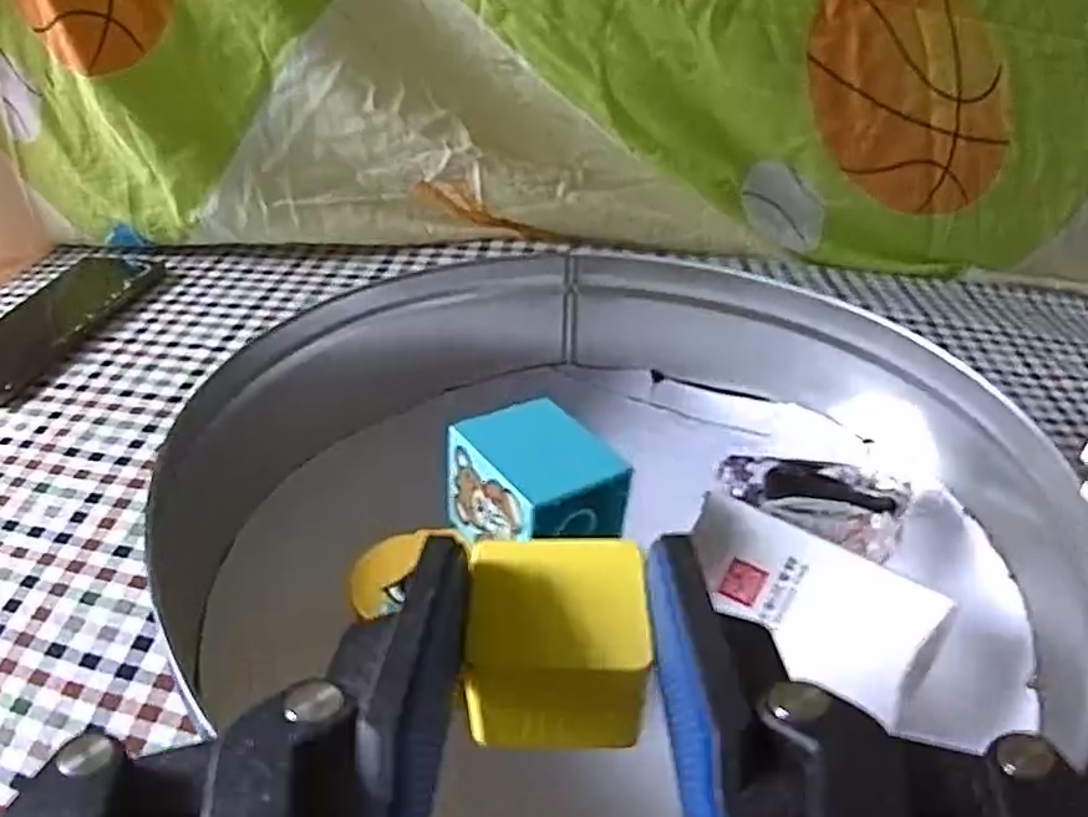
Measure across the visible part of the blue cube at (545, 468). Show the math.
Actual size ≈ 4.6 cm
Opposite edges: (449, 472), (628, 465)
Size in pixels = √((628 − 449)² + (472 − 465)²) = 179 px
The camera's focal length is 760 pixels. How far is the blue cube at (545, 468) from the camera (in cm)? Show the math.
Depth = focal length × actual size / size in pixels = 760 × 4.6 / 179 = 19.5 cm
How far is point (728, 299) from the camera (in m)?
0.305
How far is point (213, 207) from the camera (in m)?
0.428
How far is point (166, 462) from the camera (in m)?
0.179
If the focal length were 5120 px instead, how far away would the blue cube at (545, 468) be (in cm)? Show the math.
Depth = focal length × actual size / size in pixels = 5120 × 4.6 / 179 = 131.6 cm
